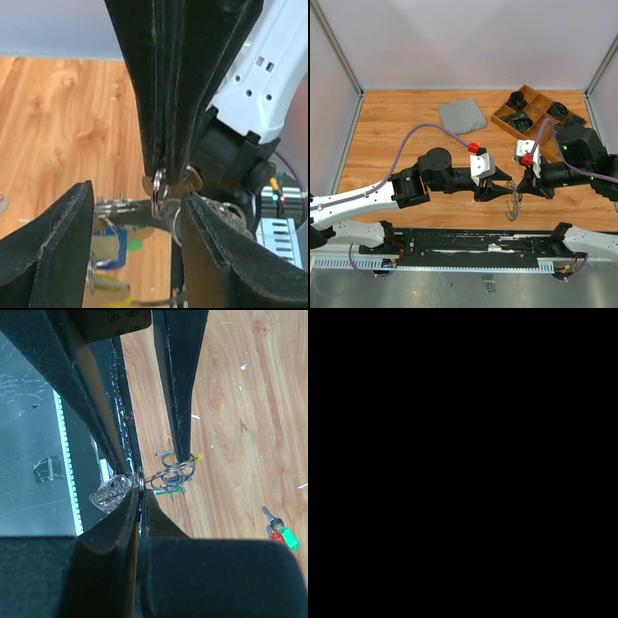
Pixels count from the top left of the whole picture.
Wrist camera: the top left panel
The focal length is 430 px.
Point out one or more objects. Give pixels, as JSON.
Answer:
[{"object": "blue key", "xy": [110, 249]}, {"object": "yellow key", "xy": [116, 298]}]

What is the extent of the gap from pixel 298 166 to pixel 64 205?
1.664ft

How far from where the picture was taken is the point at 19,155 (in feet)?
1.87

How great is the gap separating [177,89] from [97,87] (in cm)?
53.4

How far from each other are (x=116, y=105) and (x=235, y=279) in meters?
0.57

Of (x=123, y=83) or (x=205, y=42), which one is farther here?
(x=123, y=83)

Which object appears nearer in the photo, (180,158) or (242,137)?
(180,158)

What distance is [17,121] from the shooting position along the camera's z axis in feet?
1.99

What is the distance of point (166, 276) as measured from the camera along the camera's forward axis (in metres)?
0.48

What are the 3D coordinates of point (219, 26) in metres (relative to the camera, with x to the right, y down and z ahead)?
(0.017, -0.034, 0.114)

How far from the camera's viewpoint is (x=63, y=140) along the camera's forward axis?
589mm

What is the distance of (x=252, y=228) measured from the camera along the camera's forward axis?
0.51m

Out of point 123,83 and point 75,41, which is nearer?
point 123,83

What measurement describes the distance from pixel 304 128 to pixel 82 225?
0.55 meters

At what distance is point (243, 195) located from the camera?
0.47 meters

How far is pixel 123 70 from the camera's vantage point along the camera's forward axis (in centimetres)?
67.4

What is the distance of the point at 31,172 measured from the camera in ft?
1.83

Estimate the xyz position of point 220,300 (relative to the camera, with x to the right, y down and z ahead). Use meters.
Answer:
(0.010, 0.023, 0.069)
